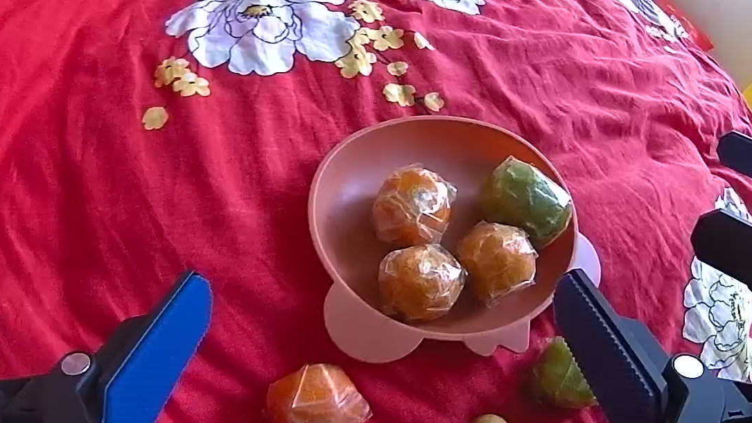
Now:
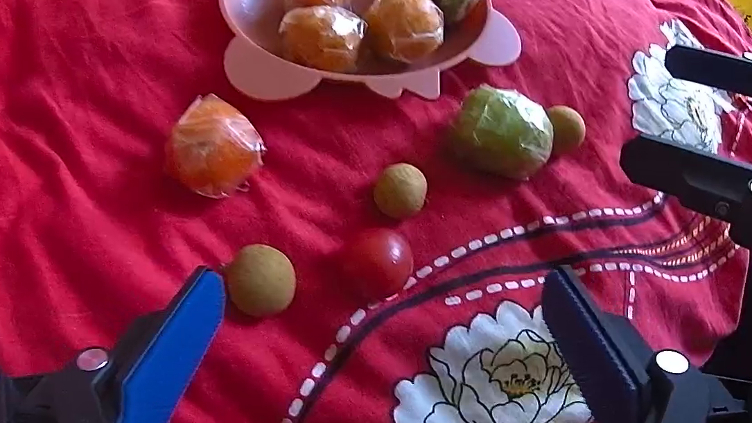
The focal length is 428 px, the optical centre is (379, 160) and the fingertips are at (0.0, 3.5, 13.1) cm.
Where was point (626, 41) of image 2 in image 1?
[688, 243]
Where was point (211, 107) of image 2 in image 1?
[322, 384]
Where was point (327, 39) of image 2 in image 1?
[432, 301]
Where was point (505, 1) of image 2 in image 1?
[586, 209]
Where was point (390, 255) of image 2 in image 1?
out of view
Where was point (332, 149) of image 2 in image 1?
[426, 398]
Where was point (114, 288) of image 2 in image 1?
out of view
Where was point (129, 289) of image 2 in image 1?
out of view
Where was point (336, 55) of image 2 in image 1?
[437, 313]
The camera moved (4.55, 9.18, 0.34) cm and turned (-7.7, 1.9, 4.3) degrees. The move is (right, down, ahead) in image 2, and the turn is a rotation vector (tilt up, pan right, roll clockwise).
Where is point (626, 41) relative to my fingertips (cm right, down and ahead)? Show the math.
In image 1: (688, 243)
Lens distortion: too large to triangulate
Estimated depth ≈ 25.3 cm
Right of the camera ≈ 17.2 cm
Down from the camera ≈ -8.2 cm
Offset = (right, down, depth) - fingertips = (17.2, -8.2, 25.3) - (0.0, 3.5, 13.1) = (17.2, -11.7, 12.2) cm
Would closing now pinch that exact spot? no
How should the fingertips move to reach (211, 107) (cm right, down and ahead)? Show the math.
In image 1: (322, 384)
Lens distortion: too large to triangulate
Estimated depth ≈ 16.1 cm
Right of the camera ≈ -6.7 cm
Down from the camera ≈ -2.1 cm
Offset = (right, down, depth) - fingertips = (-6.7, -2.1, 16.1) - (0.0, 3.5, 13.1) = (-6.7, -5.6, 3.0) cm
Would closing now pinch that exact spot? no
